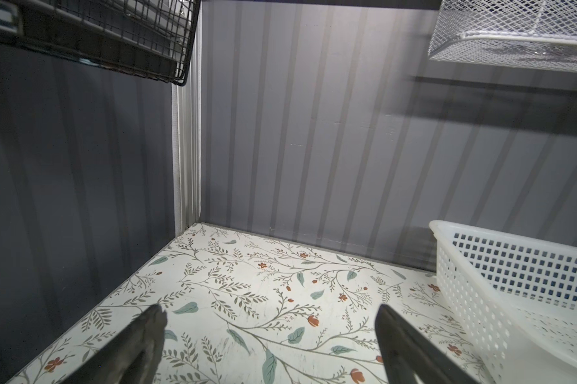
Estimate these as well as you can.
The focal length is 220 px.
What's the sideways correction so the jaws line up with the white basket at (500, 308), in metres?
right by 0.228 metres

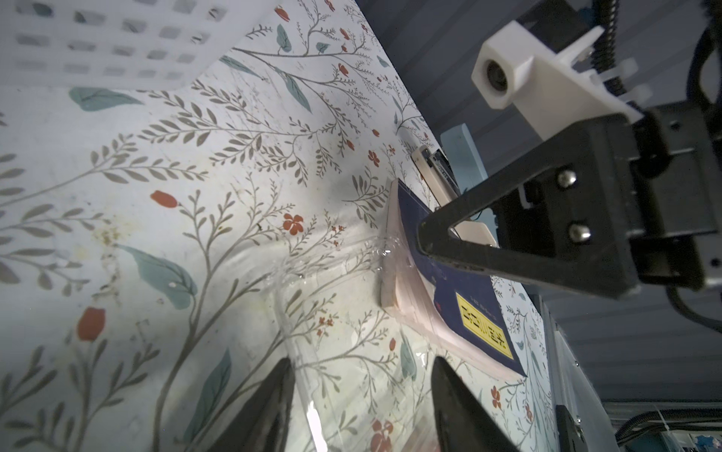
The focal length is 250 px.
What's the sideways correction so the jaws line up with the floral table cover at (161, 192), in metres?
left by 0.088 metres

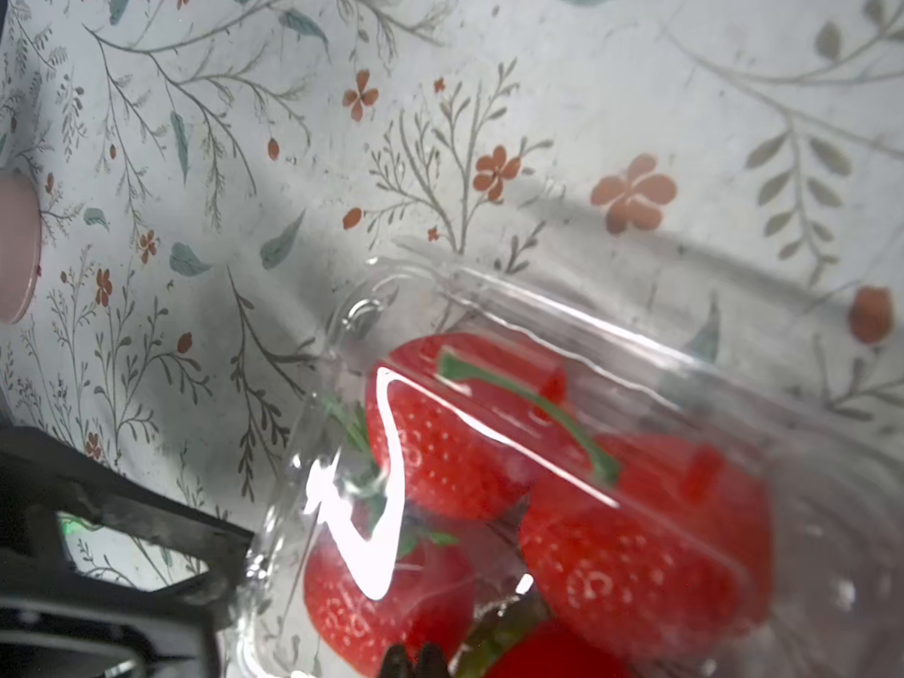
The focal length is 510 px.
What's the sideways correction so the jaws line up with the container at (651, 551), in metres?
right by 0.036 metres

